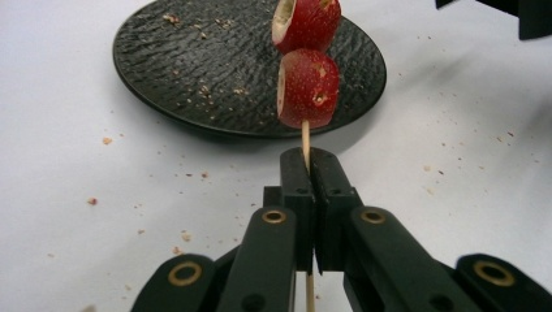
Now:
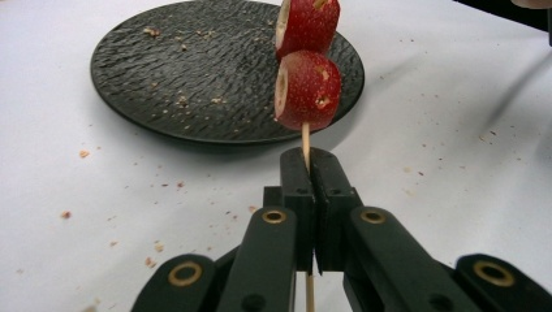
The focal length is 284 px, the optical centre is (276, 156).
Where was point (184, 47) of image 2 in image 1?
[203, 35]
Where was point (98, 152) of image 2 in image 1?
[121, 140]
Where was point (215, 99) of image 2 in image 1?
[237, 90]
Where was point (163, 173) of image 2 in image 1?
[187, 163]
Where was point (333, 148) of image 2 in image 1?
[354, 144]
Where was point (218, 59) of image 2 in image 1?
[237, 49]
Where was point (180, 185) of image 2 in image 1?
[204, 175]
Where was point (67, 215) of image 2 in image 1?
[93, 201]
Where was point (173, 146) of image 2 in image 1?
[196, 136]
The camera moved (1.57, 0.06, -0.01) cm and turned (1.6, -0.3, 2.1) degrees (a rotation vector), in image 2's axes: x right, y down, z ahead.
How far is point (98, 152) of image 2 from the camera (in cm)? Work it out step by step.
Match in image 1: (121, 140)
Lens distortion: small
Without the rotation = (121, 140) rotated by (-1.6, 0.3, -2.1) degrees = (123, 154)
Parallax in x = 123 - 98 = 25 px
Pixels from centre = 123 - 276 = -153 px
Depth = (focal length * move right - pixels from centre * move ahead) / parallax = (284 * 1.57 - (-153) * (-0.01)) / 25 = (445.88 - 1.53) / 25 = 444.35 / 25 = 17.8 cm
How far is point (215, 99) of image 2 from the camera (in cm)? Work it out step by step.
Match in image 1: (237, 90)
Lens distortion: small
Without the rotation = (237, 90) rotated by (-1.6, 0.3, -2.1) degrees = (237, 100)
Parallax in x = 237 - 215 = 22 px
Pixels from centre = 237 - 276 = -39 px
Depth = (focal length * move right - pixels from centre * move ahead) / parallax = (284 * 1.57 - (-39) * (-0.01)) / 22 = (445.88 - 0.39) / 22 = 445.49 / 22 = 20.2 cm
